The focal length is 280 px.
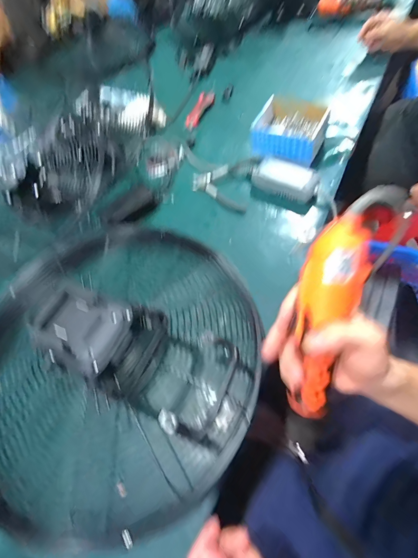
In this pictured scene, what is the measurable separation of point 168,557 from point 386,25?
1158 mm

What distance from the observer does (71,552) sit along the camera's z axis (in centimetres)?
30.8

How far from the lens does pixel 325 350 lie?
0.764 ft

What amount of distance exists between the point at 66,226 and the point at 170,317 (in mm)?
307

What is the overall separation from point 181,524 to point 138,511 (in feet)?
0.17

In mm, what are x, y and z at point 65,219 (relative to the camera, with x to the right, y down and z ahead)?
(-299, -123, 575)

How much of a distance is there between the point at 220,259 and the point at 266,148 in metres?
0.28

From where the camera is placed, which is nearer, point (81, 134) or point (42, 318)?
point (42, 318)

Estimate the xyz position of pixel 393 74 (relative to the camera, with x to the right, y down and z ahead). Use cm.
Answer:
(73.9, -81.8, 110.5)

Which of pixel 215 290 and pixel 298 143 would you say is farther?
pixel 298 143

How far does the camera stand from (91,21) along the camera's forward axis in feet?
3.10

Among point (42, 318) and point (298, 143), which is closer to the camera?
point (42, 318)

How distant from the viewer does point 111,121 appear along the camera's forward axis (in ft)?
2.34

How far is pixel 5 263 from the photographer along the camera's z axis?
1.830ft

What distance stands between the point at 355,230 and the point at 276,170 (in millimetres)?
349

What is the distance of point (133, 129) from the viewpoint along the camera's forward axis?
703mm

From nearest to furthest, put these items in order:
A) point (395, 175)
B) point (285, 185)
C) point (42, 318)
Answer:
point (42, 318) → point (285, 185) → point (395, 175)

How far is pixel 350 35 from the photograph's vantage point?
3.052 ft

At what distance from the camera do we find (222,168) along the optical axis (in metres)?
0.61

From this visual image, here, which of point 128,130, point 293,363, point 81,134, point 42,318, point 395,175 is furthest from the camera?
point 395,175

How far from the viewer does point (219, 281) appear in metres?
0.45

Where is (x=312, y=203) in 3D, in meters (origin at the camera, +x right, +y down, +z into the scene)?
(0.193, -0.142, 0.516)

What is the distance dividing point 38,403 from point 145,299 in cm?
21.1
